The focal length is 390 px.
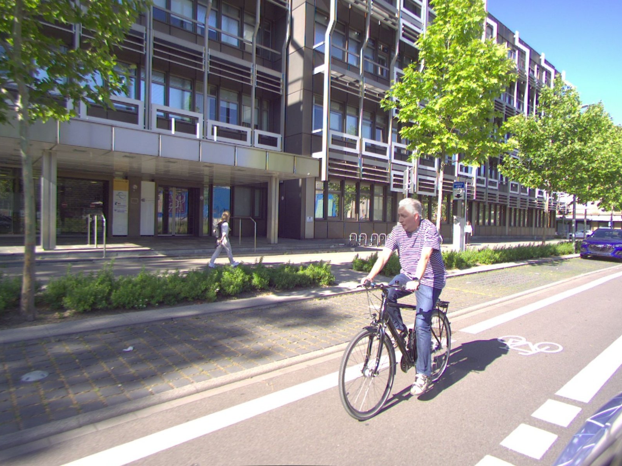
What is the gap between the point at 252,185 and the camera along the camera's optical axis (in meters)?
19.7

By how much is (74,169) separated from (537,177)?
23754 millimetres

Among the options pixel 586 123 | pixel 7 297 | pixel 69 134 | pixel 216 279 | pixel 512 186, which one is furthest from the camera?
pixel 512 186

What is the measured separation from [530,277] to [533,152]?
10.7 m

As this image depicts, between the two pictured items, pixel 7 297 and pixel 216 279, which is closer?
pixel 7 297

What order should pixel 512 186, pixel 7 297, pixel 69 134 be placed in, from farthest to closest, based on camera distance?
1. pixel 512 186
2. pixel 69 134
3. pixel 7 297

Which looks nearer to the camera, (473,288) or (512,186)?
(473,288)

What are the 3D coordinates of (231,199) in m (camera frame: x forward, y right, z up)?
(19.46, -4.08, 1.67)

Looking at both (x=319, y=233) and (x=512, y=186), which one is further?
(x=512, y=186)

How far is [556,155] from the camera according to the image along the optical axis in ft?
62.9

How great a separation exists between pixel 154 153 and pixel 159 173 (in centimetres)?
675

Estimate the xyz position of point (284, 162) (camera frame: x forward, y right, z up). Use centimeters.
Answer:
(1380, -99, 244)

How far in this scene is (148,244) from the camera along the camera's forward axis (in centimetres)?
1224

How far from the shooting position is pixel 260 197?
20997 millimetres

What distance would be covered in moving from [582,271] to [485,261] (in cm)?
312

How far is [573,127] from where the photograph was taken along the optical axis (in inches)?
797

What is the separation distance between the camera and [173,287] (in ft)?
21.3

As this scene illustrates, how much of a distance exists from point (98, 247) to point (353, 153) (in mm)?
13834

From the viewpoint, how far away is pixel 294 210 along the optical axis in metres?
19.0

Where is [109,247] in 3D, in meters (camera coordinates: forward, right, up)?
(11.10, -5.98, -0.41)

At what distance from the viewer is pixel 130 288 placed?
5.97 metres

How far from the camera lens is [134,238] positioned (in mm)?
14294

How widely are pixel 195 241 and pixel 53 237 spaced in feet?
16.6
